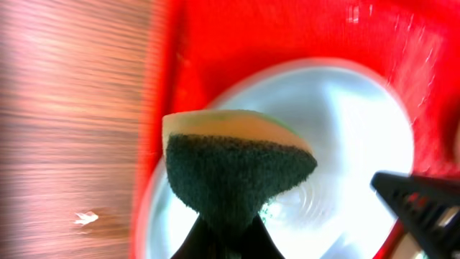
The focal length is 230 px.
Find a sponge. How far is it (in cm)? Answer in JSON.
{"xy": [237, 165], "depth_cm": 6.5}
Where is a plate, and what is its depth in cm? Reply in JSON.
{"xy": [353, 137], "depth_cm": 16.1}
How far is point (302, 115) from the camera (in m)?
0.141
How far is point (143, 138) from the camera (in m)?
0.119
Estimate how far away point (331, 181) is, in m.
0.168
